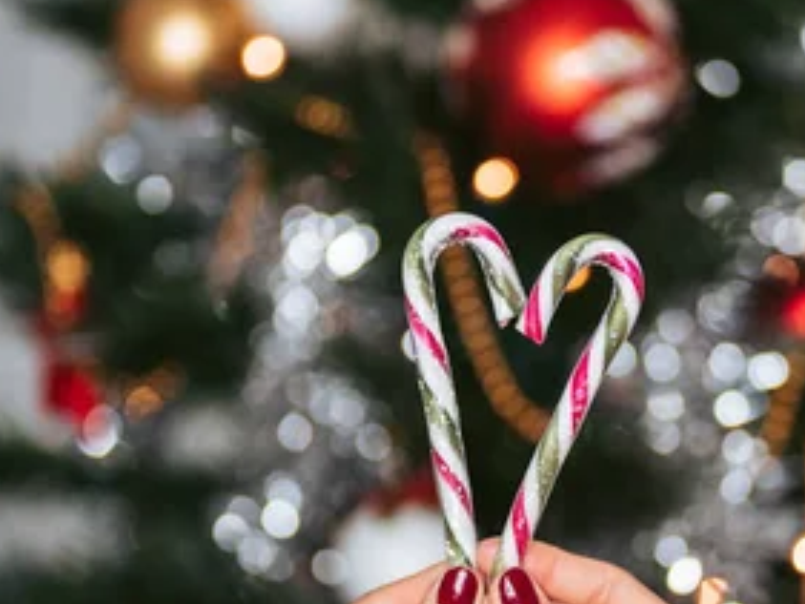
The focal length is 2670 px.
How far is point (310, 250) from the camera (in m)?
1.24
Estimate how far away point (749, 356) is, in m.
1.25
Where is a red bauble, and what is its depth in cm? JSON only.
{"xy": [568, 72], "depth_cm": 112.4}
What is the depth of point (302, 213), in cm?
125.4
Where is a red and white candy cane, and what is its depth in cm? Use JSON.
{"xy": [439, 359], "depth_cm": 88.8}
